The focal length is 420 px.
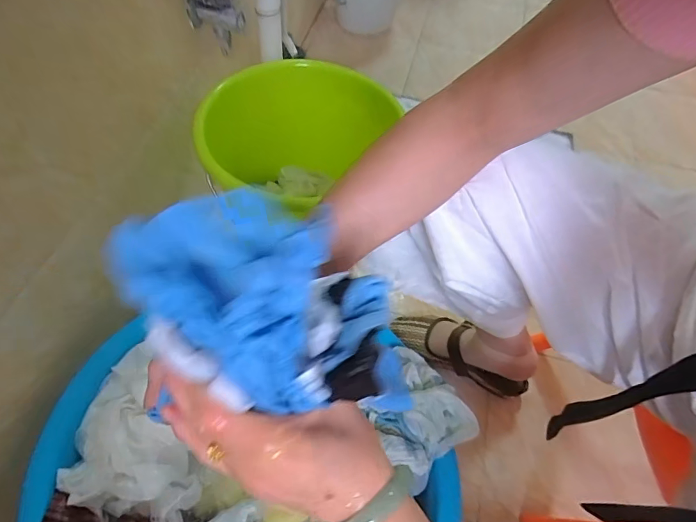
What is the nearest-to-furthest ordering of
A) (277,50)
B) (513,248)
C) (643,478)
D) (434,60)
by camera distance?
(513,248)
(643,478)
(277,50)
(434,60)

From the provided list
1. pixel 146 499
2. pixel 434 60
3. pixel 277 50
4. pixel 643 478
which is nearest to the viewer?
pixel 146 499

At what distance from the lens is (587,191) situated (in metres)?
0.399

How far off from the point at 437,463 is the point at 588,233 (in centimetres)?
32.0

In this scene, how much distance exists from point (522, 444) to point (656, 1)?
672mm

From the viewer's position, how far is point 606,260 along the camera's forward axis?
403 mm

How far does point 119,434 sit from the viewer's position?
51.2 cm

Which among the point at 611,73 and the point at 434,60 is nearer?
the point at 611,73

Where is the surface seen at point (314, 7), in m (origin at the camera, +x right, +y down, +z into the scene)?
(-0.101, -0.748, 1.243)

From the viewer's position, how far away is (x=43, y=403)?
551mm

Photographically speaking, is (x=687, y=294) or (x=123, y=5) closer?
(x=687, y=294)

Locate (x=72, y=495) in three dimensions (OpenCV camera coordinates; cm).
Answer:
(-32.1, 27.3, 47.8)

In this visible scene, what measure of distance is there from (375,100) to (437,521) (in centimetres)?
70.0

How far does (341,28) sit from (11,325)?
3.808 ft

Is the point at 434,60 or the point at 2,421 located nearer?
the point at 2,421

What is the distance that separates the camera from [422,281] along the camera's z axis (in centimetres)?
59.5

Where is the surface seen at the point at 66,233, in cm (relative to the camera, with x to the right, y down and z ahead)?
(-34.0, -3.3, 49.3)

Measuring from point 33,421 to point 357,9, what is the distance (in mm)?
1232

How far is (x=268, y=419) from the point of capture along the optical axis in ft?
0.733

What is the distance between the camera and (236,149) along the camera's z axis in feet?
2.485

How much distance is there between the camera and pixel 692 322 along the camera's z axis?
37.3 cm

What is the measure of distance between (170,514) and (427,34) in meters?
1.422

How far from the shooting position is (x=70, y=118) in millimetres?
470
